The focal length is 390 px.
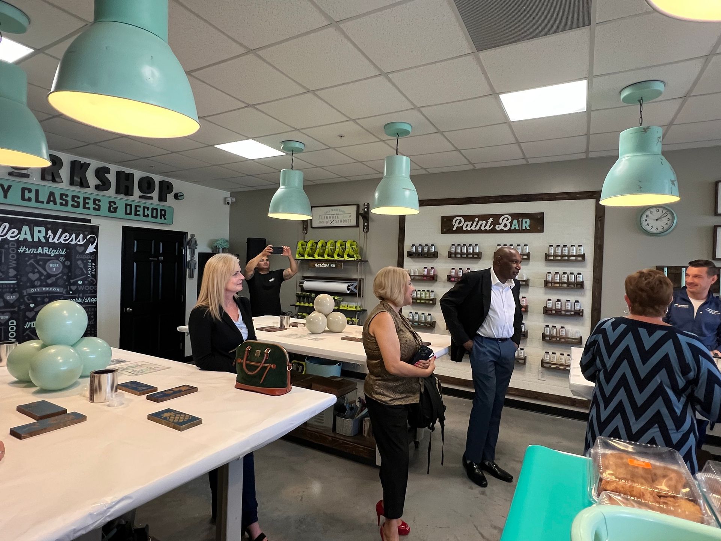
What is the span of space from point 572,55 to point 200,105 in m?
2.82

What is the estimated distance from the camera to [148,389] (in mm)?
1785

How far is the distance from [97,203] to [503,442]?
5760 mm

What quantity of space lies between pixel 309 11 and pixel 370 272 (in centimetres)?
421

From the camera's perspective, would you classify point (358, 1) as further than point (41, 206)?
No

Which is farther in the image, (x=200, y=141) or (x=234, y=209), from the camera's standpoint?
(x=234, y=209)

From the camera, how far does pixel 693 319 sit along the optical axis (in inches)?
131

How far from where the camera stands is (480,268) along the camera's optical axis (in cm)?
522

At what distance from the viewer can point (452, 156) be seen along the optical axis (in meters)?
4.63

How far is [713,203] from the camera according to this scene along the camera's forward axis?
3.99 m

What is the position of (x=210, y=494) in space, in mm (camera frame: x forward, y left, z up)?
(2775, 1071, -1603)

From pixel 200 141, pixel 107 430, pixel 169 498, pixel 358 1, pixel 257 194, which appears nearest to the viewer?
pixel 107 430

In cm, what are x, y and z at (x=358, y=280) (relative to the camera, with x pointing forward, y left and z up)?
(607, 4, -16)

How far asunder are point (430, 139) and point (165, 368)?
3197mm

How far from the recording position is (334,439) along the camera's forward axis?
3.38 m

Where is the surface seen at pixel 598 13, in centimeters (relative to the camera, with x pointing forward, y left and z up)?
(201, -123, 133)

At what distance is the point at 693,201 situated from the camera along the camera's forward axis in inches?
160

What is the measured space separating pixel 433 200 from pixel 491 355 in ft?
9.77

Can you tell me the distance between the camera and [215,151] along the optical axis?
4.72 meters

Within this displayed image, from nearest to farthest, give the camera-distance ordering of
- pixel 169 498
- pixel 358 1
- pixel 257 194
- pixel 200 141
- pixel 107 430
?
pixel 107 430 < pixel 358 1 < pixel 169 498 < pixel 200 141 < pixel 257 194

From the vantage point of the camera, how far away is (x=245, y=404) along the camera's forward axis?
65.4 inches

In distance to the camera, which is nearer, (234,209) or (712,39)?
(712,39)

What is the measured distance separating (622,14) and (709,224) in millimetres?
3133
